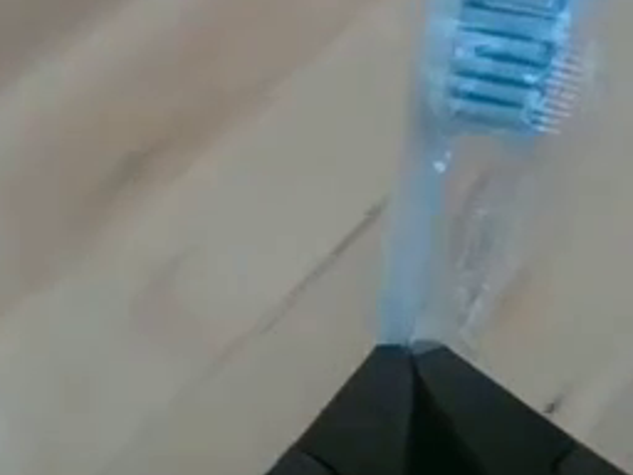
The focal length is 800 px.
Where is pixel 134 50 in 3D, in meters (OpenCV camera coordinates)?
(-0.050, -0.051, 0.222)

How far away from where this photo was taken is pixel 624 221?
252mm

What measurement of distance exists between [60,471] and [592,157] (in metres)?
0.181

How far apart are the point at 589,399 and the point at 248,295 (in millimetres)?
106

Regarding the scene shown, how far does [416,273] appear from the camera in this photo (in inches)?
9.04

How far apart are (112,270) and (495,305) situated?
109 mm

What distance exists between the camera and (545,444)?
0.242 feet

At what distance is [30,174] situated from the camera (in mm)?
207

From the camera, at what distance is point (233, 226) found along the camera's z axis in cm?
21.8

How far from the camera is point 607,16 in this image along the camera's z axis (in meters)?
0.269

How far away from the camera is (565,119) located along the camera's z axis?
0.255 metres

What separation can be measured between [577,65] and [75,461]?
0.193 m

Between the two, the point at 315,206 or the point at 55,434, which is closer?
the point at 55,434

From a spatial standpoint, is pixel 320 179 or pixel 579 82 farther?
pixel 579 82

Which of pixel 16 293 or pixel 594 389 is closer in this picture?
pixel 16 293

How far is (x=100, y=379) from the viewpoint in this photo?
0.656 feet

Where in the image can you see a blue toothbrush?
(498, 16)

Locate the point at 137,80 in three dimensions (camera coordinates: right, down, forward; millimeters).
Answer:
(-49, -43, 220)
